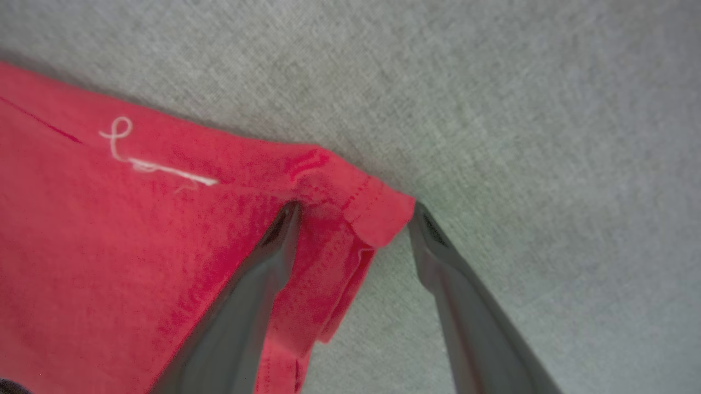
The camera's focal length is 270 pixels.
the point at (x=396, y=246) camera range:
0.107 meters
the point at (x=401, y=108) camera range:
0.084 meters
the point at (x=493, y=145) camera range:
0.091 meters
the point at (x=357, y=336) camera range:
0.131 meters
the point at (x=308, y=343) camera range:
0.122 meters
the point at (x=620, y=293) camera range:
0.127 meters
